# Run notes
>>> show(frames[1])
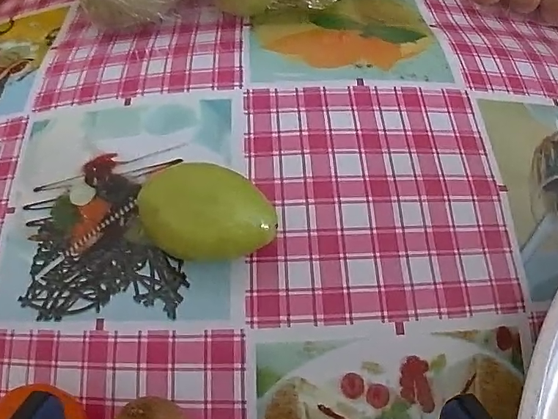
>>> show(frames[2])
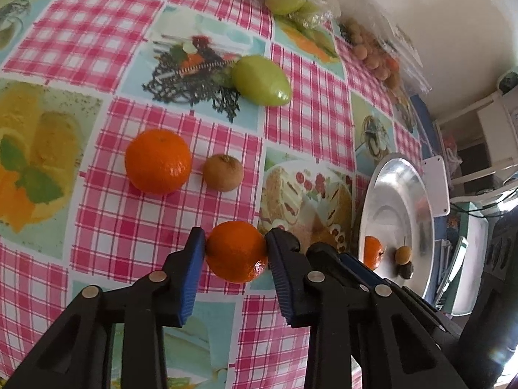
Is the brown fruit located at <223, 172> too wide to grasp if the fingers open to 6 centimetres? No
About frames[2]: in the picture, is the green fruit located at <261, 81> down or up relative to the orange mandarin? up
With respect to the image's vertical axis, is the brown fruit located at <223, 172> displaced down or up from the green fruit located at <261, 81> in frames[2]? down
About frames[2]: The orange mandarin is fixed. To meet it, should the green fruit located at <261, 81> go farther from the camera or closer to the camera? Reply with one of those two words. closer
